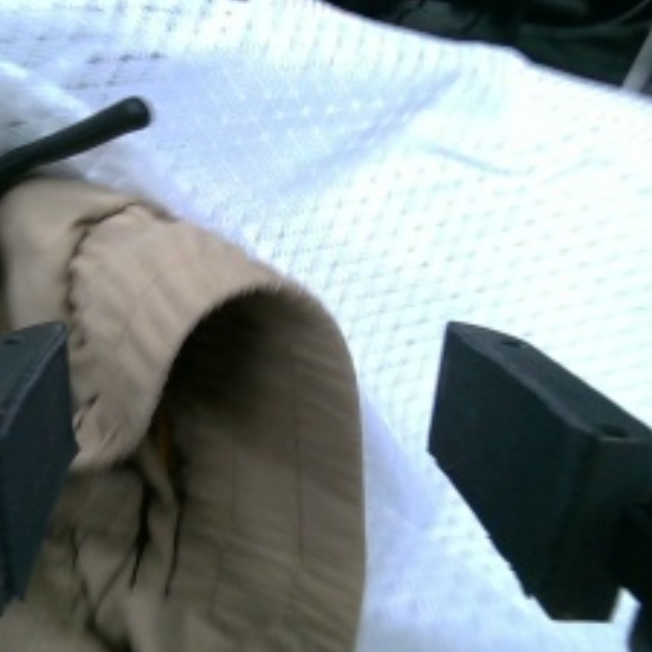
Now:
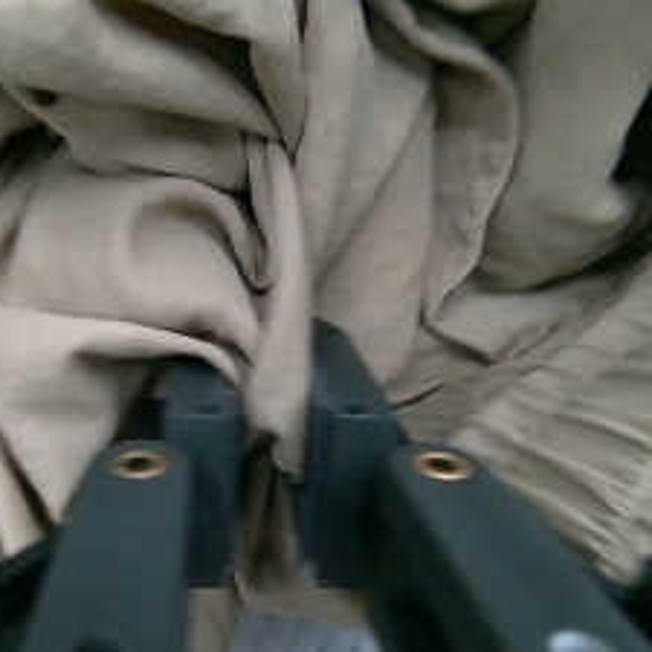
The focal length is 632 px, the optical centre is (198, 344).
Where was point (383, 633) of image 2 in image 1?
on the gripper
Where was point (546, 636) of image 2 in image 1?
on the gripper
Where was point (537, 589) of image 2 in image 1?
on the gripper
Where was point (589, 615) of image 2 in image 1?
on the gripper
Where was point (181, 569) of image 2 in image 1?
on the gripper
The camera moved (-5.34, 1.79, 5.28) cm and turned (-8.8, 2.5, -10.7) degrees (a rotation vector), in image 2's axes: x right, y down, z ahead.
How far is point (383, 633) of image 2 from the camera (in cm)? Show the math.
In image 1: it moves with the camera, so can't triangulate
Estimated depth ≈ 7.2 cm
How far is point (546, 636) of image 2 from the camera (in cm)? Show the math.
In image 1: it moves with the camera, so can't triangulate
Estimated depth ≈ 4.8 cm
